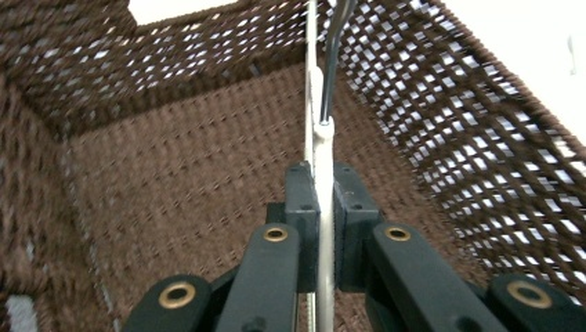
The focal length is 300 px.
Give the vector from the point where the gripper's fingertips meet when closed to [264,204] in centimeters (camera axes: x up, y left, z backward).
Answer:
(-2.2, 3.2, -11.8)

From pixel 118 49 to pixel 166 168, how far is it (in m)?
0.091

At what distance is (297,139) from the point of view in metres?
0.259

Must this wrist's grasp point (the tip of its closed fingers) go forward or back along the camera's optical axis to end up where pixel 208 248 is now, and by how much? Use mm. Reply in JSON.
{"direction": "forward", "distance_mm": 100}

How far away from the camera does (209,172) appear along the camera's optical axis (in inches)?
9.30

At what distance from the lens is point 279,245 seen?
0.068 metres

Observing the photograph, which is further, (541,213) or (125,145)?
(125,145)

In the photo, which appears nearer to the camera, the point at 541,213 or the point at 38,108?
the point at 541,213

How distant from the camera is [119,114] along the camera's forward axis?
245mm

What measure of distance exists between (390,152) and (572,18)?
0.356 meters

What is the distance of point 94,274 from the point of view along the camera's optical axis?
0.643 feet

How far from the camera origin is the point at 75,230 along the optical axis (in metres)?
0.200

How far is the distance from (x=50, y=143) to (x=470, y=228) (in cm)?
31.6

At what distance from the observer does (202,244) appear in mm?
214

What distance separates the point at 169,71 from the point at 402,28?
0.186 m

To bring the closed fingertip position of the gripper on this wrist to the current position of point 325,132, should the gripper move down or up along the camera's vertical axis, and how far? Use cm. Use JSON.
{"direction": "up", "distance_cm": 1.8}

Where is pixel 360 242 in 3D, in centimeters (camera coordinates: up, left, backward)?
(-2.0, -1.8, -8.0)

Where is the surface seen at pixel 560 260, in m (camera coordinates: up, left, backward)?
(-0.055, -0.156, -0.174)

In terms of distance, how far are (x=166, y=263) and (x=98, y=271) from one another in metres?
0.043

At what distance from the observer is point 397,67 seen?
0.228m

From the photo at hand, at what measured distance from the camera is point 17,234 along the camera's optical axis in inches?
5.43

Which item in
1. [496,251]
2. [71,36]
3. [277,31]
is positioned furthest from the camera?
[277,31]

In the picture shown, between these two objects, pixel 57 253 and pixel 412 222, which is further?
pixel 412 222

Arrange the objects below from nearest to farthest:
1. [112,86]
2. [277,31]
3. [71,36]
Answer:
[71,36]
[112,86]
[277,31]

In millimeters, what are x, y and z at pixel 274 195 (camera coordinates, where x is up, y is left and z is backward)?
(-23, 15, -236)

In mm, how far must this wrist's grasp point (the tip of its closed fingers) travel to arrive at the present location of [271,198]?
125

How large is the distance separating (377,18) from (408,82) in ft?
0.176
